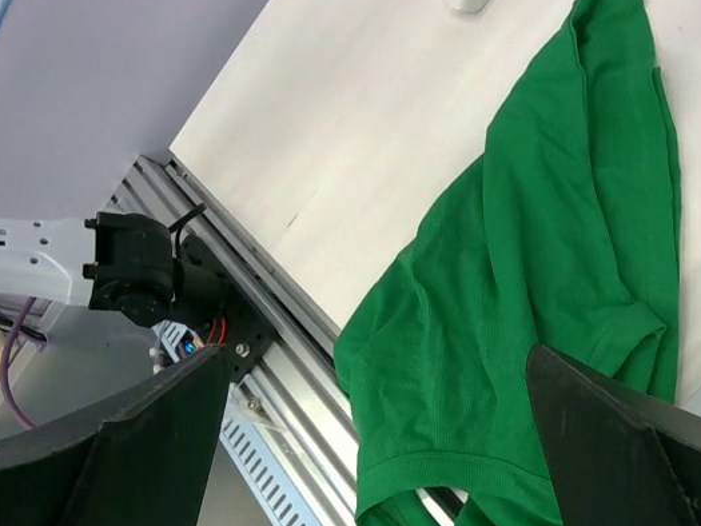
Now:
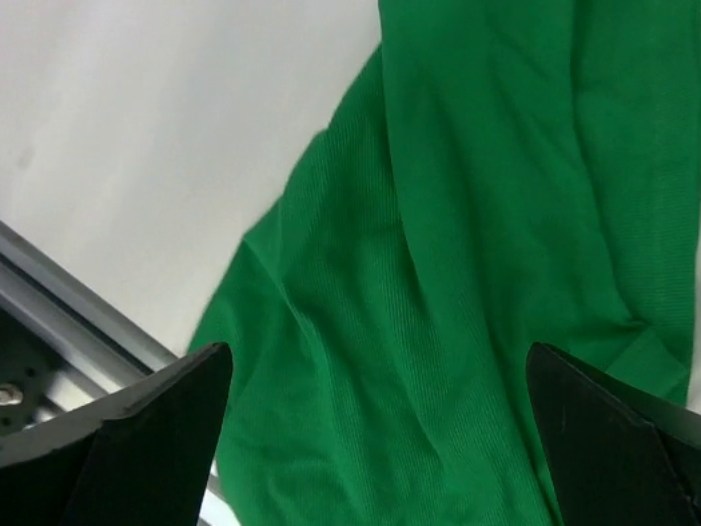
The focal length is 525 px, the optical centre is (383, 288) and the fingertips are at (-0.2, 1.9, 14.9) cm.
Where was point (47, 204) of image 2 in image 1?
[297, 246]
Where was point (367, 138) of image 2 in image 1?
[471, 193]
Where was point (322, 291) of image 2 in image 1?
[435, 278]
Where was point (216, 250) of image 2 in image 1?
[381, 264]
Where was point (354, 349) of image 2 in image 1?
[448, 315]
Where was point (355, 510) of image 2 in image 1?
[430, 415]
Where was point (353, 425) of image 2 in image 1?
[439, 362]
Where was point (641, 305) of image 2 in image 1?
[638, 290]
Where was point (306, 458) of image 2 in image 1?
[405, 380]
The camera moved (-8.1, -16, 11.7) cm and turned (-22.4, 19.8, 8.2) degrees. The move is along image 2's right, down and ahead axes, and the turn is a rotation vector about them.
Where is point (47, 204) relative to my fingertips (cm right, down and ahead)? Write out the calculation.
In image 1: (297, 246)
Lens distortion: small
With the camera's turn undone = (297, 246) rotated by (22.4, -19.8, -8.2) degrees = (39, 29)
Parallax in y = 29 − 204 = -175 px
Pixels from centre = 29 − 288 = -259 px
Depth = (focal length × move down − pixels from centre × move ahead) ÷ parallax = (525 × (-16) − (-259) × 11.7) ÷ (-175) = (-8400 − (-3030.3)) ÷ (-175) = -5369.7 ÷ (-175) = 30.7 cm
Right of the camera ≈ -19.9 cm
Down from the camera ≈ -5.0 cm
Offset = (right, down, depth) − fingertips = (-19.9, -5.0, 30.7) − (-0.2, 1.9, 14.9) = (-19.7, -6.9, 15.8) cm
Would closing now pinch that exact spot? no
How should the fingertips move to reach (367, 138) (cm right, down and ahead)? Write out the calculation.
In image 1: (471, 193)
Lens distortion: small
With the camera's turn undone = (471, 193) rotated by (22.4, -19.8, -8.2) degrees = (251, -52)
Parallax in y = -52 − 138 = -190 px
Pixels from centre = -52 − 288 = -340 px
Depth = (focal length × move down − pixels from centre × move ahead) ÷ parallax = (525 × (-16) − (-340) × 11.7) ÷ (-190) = (-8400 − (-3978)) ÷ (-190) = -4422 ÷ (-190) = 23.3 cm
Right of the camera = (x − centre x) × depth ÷ focal length = (367 − 383) × 23.3 ÷ 525 = -0.7 cm
Down from the camera = (y − centre y) × depth ÷ focal length = (138 − 288) × 23.3 ÷ 525 = -6.7 cm
Offset = (right, down, depth) − fingertips = (-0.7, -6.7, 23.3) − (-0.2, 1.9, 14.9) = (-0.5, -8.6, 8.4) cm
Would closing now pinch that exact spot? no
